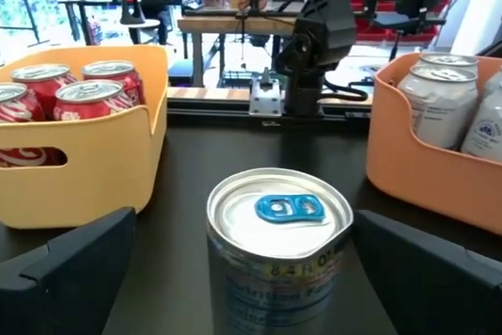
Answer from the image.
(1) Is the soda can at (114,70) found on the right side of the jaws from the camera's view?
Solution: No
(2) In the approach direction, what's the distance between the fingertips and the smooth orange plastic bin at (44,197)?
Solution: 14.0 centimeters
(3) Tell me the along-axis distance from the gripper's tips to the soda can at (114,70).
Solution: 23.7 centimeters
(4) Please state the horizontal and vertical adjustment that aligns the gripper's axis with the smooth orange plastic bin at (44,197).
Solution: 16.0 centimeters to the left; 5.4 centimeters down
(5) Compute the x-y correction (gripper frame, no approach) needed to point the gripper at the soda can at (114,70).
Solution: 12.0 centimeters to the left; 4.7 centimeters up
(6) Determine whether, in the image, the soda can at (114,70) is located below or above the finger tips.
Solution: Above
